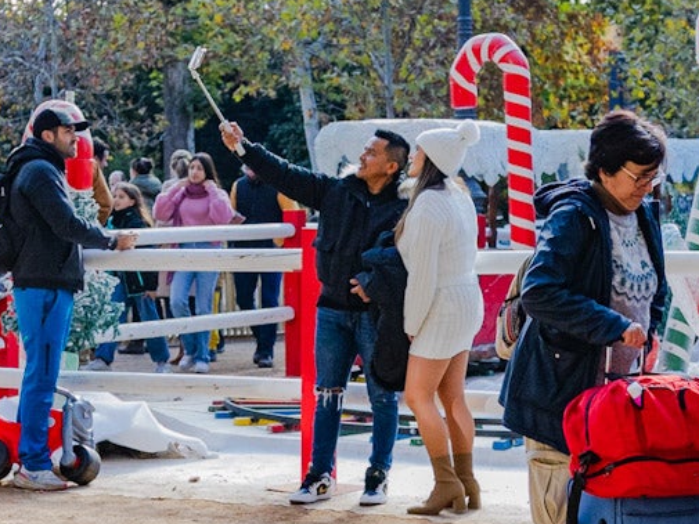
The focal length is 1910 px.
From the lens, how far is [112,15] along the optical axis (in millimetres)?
29017

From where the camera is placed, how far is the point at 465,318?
327 inches

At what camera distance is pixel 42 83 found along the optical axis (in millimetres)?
29299

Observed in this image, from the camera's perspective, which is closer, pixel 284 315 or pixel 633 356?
pixel 633 356

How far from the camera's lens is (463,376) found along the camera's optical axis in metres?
8.46

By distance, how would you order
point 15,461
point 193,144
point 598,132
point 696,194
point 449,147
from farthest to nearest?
1. point 193,144
2. point 696,194
3. point 15,461
4. point 449,147
5. point 598,132

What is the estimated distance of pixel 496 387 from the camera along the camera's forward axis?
13.9m

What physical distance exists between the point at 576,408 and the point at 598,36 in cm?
2895

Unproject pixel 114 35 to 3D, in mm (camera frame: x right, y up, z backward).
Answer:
(-3614, 3488, -29268)

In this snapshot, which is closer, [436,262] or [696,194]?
[436,262]

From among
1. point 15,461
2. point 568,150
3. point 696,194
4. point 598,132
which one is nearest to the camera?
point 598,132

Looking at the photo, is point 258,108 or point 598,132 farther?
point 258,108

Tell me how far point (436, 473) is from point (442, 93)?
2071cm

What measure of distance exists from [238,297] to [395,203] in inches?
459

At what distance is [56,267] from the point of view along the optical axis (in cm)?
901

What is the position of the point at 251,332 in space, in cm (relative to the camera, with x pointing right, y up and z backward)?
(-102, -73, -1992)

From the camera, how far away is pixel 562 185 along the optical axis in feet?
19.2

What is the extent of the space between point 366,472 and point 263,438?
78.7 inches

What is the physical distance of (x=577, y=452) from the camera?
5445 mm

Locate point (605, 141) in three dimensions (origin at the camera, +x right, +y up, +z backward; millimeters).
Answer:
(754, 355, -5683)

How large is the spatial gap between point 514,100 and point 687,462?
638 cm

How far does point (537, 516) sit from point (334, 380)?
295 centimetres

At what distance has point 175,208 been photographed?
16758 millimetres
